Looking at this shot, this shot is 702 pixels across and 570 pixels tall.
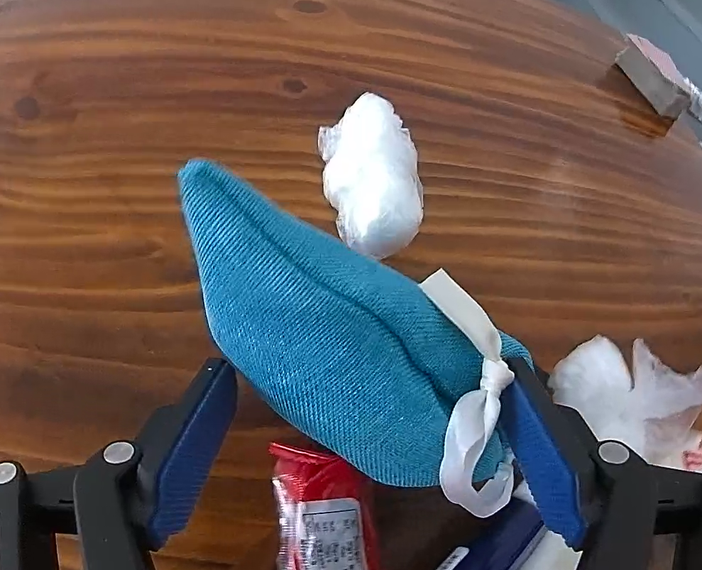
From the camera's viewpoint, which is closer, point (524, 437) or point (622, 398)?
point (524, 437)

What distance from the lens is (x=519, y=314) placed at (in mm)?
209

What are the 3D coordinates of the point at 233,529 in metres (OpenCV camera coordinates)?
(-0.043, 0.090, 0.138)

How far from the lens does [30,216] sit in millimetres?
169

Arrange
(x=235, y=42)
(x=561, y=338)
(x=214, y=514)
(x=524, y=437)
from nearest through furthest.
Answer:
(x=524, y=437)
(x=214, y=514)
(x=561, y=338)
(x=235, y=42)

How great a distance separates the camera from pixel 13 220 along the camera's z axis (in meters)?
0.17

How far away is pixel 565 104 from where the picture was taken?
1.042ft

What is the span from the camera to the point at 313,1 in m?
0.30

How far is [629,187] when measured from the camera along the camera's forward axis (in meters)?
0.29

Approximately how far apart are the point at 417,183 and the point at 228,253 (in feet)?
0.36

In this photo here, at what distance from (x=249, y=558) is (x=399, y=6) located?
0.40m

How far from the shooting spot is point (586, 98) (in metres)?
0.34

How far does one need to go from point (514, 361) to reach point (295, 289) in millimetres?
60

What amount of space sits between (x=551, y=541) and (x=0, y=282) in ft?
0.85

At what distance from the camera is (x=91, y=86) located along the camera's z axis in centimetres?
21.2

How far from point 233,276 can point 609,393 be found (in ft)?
0.49

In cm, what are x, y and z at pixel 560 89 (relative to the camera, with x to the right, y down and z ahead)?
(18.8, -17.2, 32.8)

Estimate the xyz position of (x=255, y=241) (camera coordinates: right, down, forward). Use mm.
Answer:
(-23, -10, 104)

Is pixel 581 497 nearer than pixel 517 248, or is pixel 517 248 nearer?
pixel 581 497

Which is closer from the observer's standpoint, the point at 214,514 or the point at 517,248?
the point at 214,514

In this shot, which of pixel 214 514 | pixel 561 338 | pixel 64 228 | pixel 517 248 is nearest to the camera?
pixel 214 514

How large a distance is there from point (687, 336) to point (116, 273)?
34.1 centimetres

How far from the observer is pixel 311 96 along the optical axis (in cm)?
24.5
